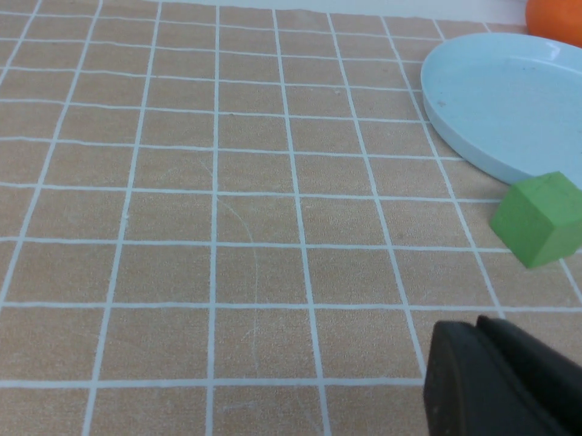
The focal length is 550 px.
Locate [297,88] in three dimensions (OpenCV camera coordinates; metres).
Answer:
(0.005, -0.092, 0.392)

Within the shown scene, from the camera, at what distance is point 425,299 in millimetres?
267

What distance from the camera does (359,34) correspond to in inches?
18.20

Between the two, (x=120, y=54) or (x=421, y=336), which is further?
(x=120, y=54)

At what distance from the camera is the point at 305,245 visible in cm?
28.1

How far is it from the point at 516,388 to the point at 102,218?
0.749 feet

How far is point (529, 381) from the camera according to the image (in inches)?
3.75

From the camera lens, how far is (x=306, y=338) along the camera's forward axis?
241mm

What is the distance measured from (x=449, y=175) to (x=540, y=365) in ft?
0.83

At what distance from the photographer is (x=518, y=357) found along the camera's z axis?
101mm

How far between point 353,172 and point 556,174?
0.350 feet

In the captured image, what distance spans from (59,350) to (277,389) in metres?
0.09

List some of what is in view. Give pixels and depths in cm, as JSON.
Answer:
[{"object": "green cube", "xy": [544, 218], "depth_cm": 27.4}]

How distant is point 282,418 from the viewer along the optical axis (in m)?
0.21

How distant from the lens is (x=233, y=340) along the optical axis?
9.24 inches

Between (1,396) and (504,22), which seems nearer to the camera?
(1,396)

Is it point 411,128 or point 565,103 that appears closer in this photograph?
point 411,128

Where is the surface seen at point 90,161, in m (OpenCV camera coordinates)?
(-0.114, -0.032, 0.307)
